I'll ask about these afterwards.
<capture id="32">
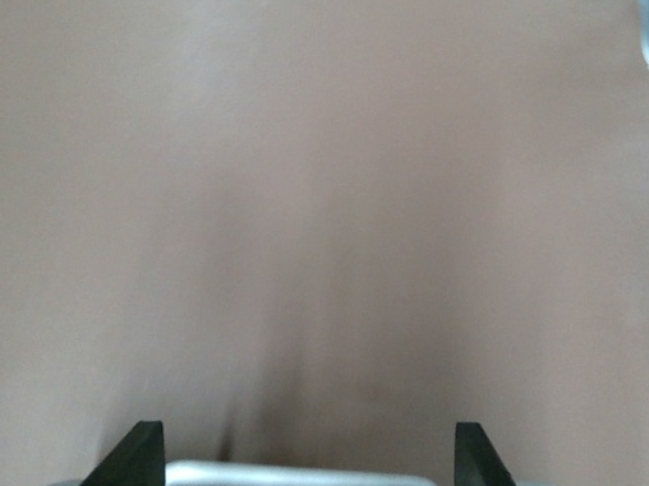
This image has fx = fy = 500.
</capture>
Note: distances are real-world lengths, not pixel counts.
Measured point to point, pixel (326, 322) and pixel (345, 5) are 0.355 m apart.
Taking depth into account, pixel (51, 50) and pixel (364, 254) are 0.357 m apart.
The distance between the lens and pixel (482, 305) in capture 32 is 0.482 m.
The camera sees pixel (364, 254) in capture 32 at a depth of 0.476 m.
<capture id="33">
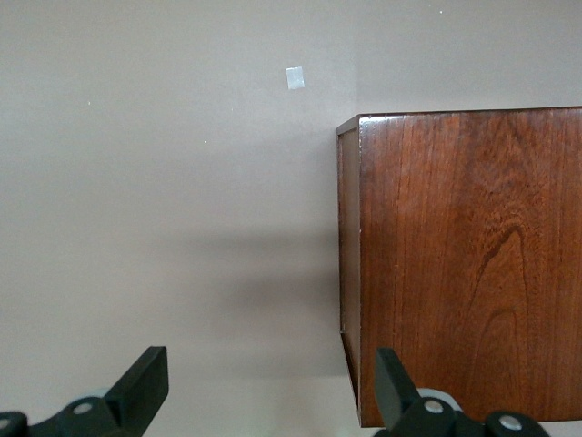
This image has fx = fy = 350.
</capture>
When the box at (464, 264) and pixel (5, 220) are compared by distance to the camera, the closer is the box at (464, 264).
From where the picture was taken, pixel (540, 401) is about 0.391 m away.
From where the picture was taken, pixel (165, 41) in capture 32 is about 0.503 m away.
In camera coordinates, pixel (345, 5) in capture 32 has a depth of 0.556 m.
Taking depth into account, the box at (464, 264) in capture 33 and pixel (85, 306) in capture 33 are 0.585 m apart.
